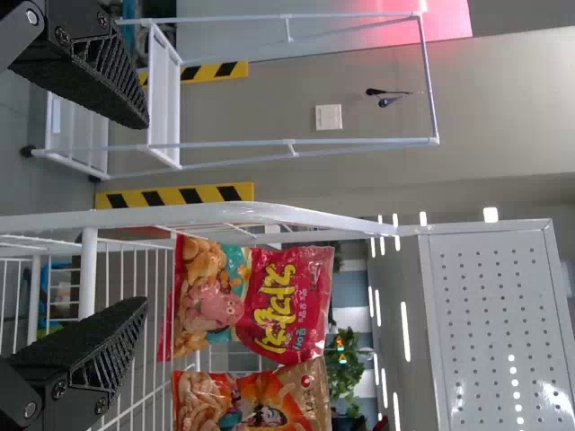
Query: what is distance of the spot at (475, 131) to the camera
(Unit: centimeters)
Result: Roughly 151cm from the viewpoint.
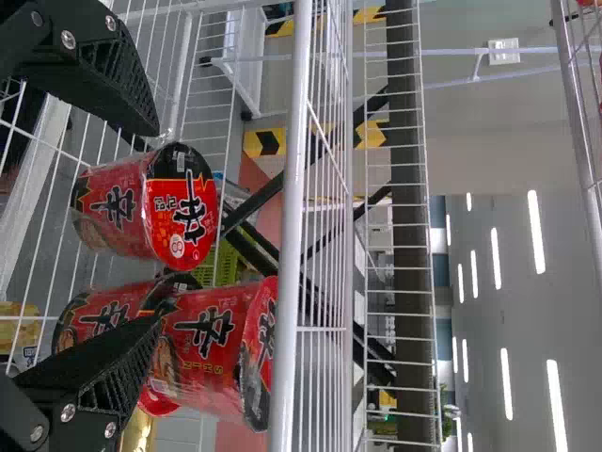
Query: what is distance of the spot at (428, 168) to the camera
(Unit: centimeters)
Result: Roughly 178cm from the viewpoint.
